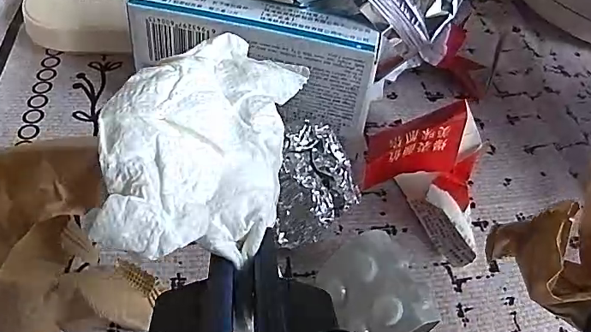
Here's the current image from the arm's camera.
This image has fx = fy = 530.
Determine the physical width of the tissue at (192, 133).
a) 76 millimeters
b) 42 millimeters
b)
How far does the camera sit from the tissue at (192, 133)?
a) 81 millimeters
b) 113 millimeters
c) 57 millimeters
b)
